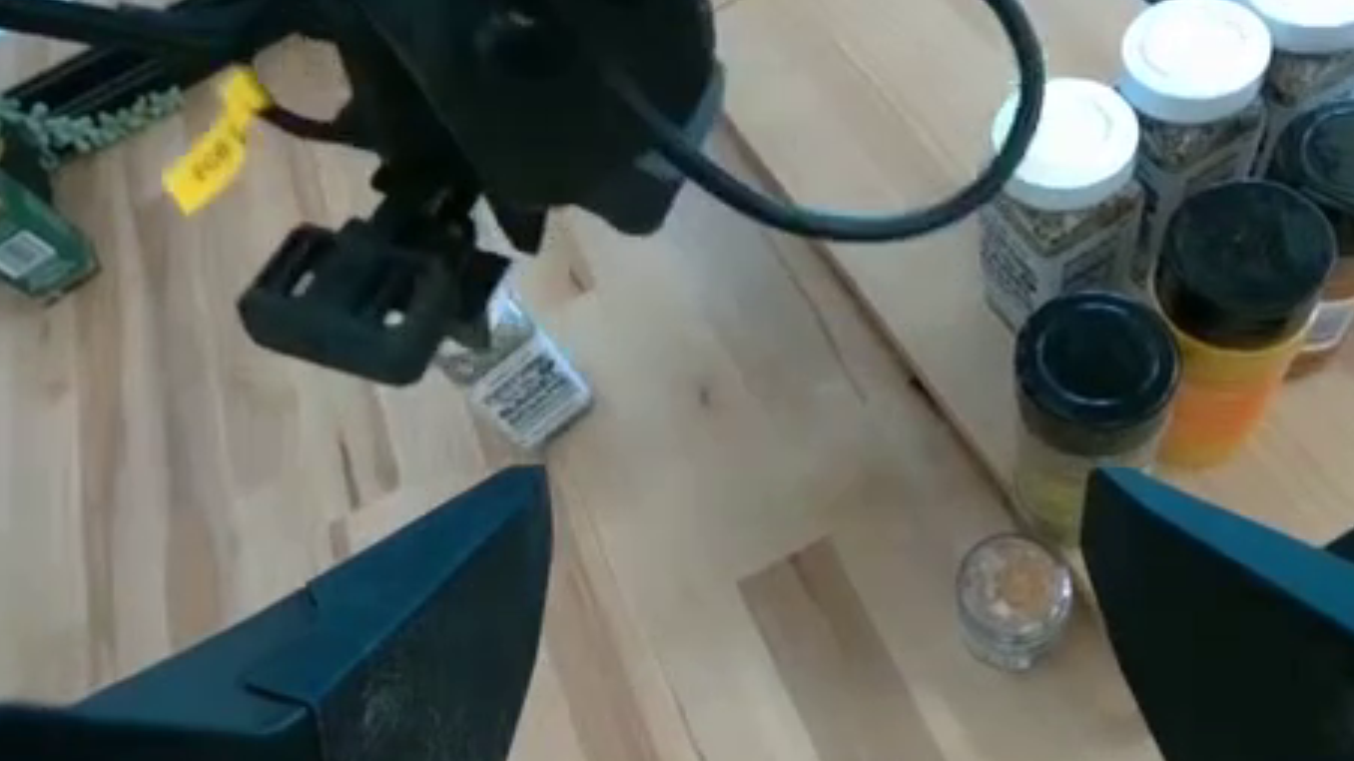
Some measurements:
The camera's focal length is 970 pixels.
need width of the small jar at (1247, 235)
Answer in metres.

about 0.043m

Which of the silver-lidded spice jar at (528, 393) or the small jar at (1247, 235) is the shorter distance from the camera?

the small jar

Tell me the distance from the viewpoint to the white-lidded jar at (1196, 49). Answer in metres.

about 0.309m

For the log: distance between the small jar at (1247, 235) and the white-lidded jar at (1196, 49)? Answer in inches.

about 3.0in

